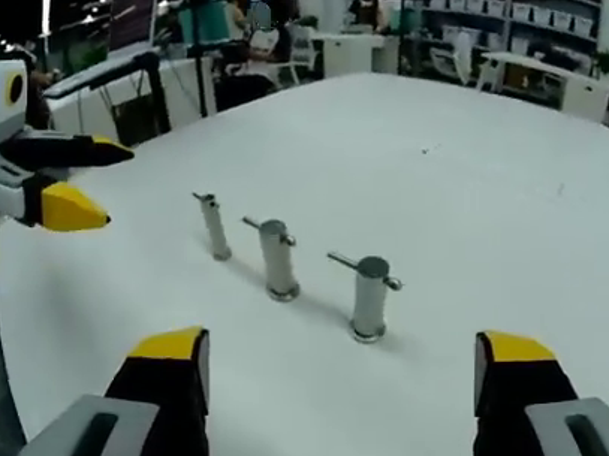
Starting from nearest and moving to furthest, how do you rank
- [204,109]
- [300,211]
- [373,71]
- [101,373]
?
[101,373] → [300,211] → [204,109] → [373,71]

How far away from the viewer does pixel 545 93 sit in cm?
284.5

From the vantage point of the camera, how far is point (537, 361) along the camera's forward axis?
0.231ft

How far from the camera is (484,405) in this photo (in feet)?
0.229

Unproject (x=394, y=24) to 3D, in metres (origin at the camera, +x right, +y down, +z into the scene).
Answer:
(1.080, -2.485, 3.197)

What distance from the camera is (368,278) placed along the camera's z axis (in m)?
0.180

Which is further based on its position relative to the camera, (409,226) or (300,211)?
(300,211)

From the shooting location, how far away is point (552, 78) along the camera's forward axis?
8.737 feet

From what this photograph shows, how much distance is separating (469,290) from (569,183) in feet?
1.017

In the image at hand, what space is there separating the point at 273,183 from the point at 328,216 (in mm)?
101

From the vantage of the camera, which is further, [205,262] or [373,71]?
[373,71]

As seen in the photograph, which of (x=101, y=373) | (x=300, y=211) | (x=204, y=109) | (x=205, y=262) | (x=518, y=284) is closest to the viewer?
(x=101, y=373)

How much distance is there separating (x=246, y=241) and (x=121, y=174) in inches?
11.93

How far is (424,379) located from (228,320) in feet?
0.475

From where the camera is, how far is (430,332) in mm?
206

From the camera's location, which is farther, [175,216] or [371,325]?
[175,216]

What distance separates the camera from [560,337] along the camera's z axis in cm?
17.5

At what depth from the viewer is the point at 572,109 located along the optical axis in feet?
5.643

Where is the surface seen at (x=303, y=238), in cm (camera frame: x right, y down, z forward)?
(-0.1, 1.0, 30.4)

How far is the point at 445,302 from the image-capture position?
0.226m

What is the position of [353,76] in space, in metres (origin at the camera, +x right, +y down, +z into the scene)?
(0.163, -0.507, 0.972)

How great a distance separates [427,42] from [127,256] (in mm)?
4849

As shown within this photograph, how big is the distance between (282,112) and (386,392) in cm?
59.3
